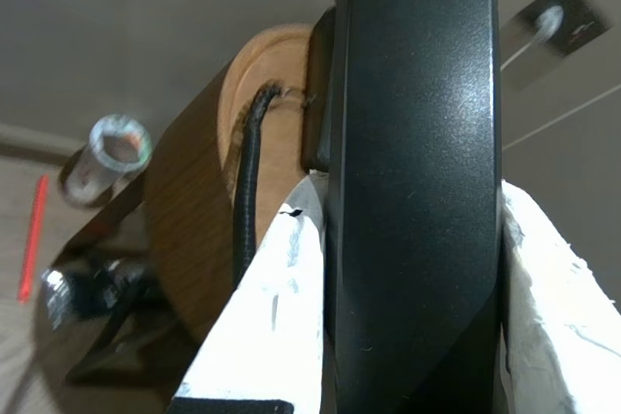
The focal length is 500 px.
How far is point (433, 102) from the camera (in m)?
0.10
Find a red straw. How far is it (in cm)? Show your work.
Position in the image: (43, 180)
Endpoints: (22, 303), (43, 175)
Apparent span = sqrt((43 - 22)^2 + (303 - 175)^2) = 130 px
True span ≈ 23.5 cm
Distance = focal length * true span / apparent span = 500 * 23.5 / 130 = 90.4 cm
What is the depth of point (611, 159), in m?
1.03
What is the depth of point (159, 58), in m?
0.72
